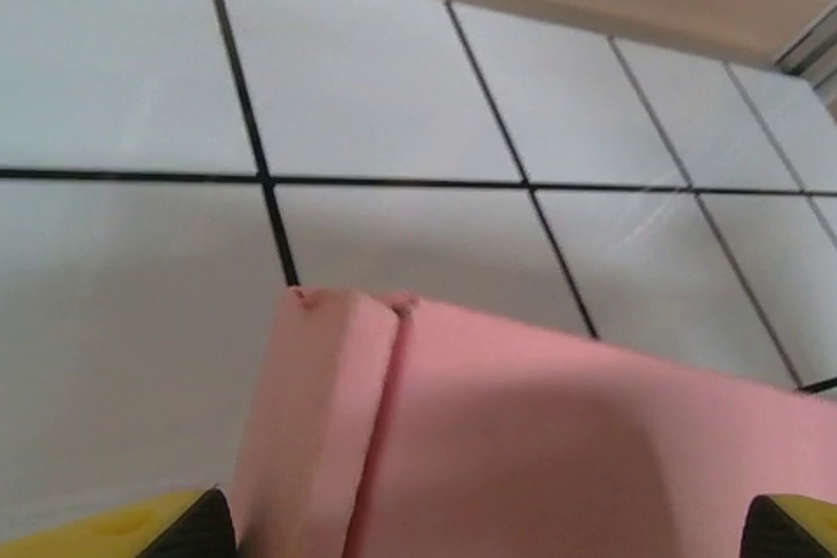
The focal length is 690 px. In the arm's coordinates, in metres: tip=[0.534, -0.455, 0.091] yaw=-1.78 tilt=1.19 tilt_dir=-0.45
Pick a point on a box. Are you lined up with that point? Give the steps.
Box: at (588, 515)
Going straight down, the gripper lands at: (490, 525)
Offset right in the image ≈ 0.016 m
Offset up in the image ≈ 0.003 m
Image right, in the arm's axes = (cos(yaw), sin(yaw)) = (cos(-1.78), sin(-1.78)) = (-0.208, -0.978)
Image up, in the arm's axes = (-sin(yaw), cos(yaw)) = (0.978, -0.208)
Move = offset right · image right + offset up · image up = 0.016 · (-0.208, -0.978) + 0.003 · (0.978, -0.208) = (0.000, -0.016) m
Goal = tip + move = (0.534, -0.455) + (0.000, -0.016) = (0.534, -0.471) m
Length of the move = √(0.000² + (-0.016)²) = 0.016 m
Lined up (within 0.02 m)? 0.016 < 0.02, so yes
